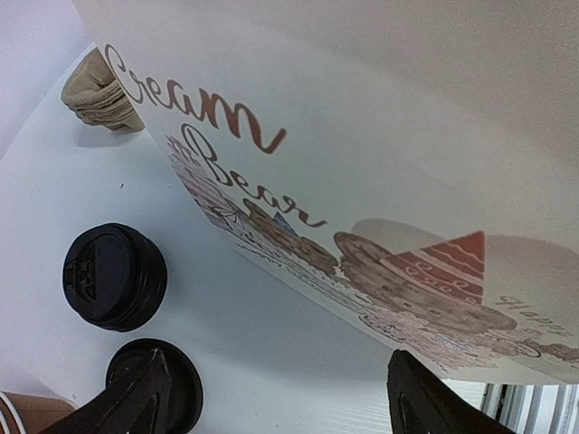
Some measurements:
Q: how far are the fingertips from the black lid located at (115,270)? In inches, please.
7.0 inches.
